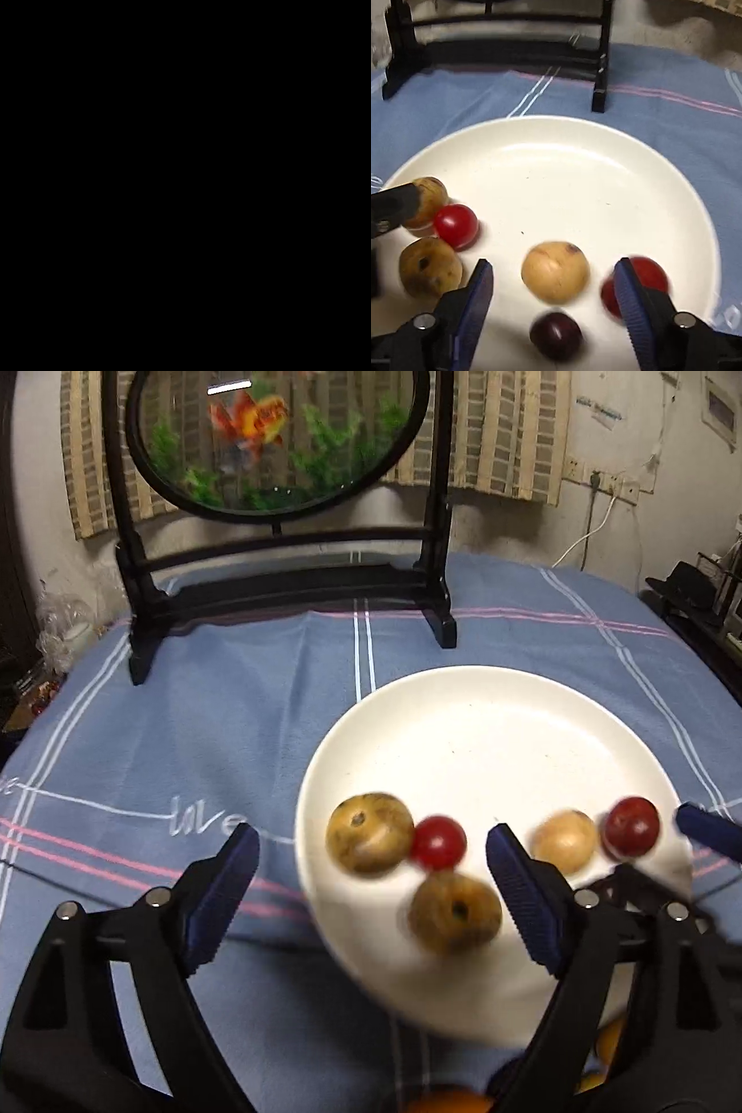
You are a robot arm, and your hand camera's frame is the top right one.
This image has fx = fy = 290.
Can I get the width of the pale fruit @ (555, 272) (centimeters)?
Looks like 4 centimeters.
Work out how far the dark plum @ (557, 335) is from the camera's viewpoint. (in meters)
It's roughly 0.14 meters from the lens.
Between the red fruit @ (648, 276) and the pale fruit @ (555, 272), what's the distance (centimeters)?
5 centimeters or so.
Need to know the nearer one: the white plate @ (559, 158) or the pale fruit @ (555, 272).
The pale fruit is nearer the lens.
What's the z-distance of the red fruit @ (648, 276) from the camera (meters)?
0.15 meters or so.
